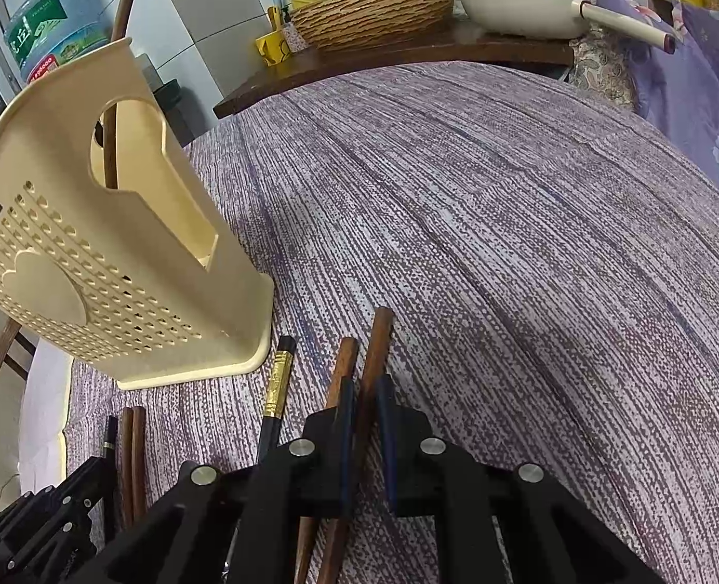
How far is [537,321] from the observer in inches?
4.89

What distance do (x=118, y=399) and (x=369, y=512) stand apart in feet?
0.607

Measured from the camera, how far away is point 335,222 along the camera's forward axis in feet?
0.650

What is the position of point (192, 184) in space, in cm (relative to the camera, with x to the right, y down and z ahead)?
(-7.2, -4.7, 12.0)

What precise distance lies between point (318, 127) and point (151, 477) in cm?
33.2

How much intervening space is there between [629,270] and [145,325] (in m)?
0.234

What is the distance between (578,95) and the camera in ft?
0.763

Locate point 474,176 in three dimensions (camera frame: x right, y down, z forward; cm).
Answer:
(7.4, -7.5, 18.9)

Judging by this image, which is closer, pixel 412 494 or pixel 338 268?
pixel 412 494

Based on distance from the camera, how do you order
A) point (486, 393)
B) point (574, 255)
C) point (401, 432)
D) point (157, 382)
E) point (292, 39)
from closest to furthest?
point (401, 432) → point (486, 393) → point (574, 255) → point (157, 382) → point (292, 39)

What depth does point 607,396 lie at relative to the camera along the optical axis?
0.095 m

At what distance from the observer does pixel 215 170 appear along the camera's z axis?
317mm

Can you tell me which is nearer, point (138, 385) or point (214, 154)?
point (138, 385)

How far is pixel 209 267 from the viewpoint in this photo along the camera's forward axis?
122 mm

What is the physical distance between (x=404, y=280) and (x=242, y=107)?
68.7 cm

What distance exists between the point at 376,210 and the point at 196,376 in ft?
0.474

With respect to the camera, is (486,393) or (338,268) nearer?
(486,393)

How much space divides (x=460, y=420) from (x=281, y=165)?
0.255 m

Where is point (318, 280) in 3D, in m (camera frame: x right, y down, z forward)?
(-0.022, -0.006, 0.173)

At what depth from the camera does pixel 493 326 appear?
0.426 ft

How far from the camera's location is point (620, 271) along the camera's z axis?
123 mm

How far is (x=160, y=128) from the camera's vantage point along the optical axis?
0.319ft

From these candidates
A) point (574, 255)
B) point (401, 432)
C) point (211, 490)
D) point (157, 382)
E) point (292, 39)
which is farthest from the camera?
point (292, 39)
